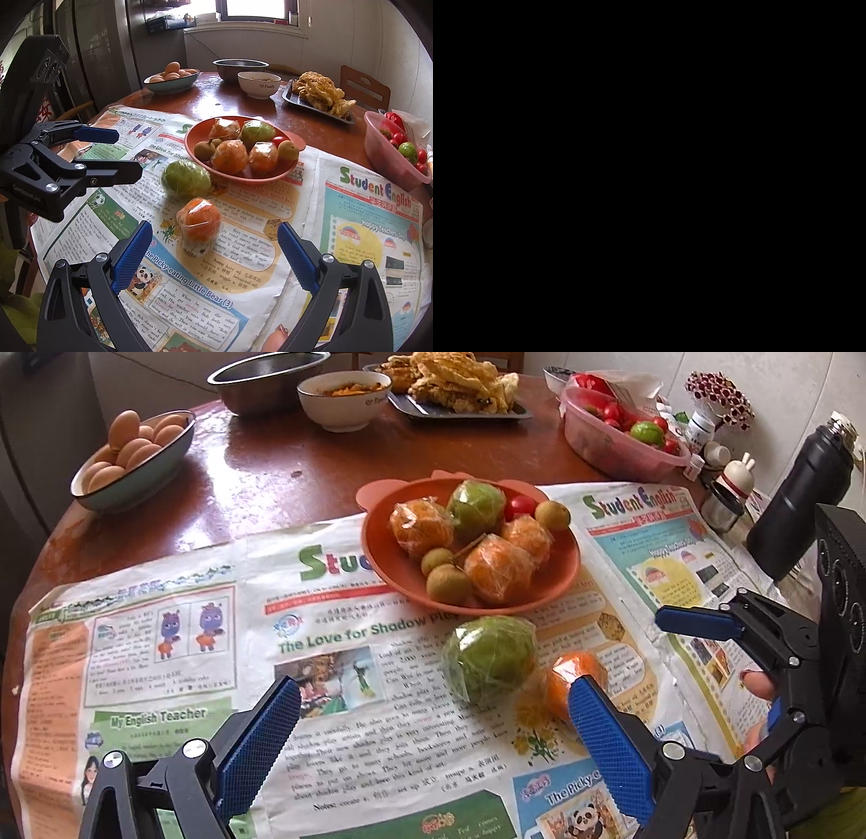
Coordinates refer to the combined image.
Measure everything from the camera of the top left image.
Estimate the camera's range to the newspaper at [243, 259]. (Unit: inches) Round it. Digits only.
5
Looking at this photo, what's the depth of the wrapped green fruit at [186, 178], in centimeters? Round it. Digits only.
16
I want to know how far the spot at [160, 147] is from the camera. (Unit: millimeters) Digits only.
252
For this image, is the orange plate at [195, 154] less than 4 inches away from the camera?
No
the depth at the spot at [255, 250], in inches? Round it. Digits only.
6
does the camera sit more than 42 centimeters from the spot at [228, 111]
No
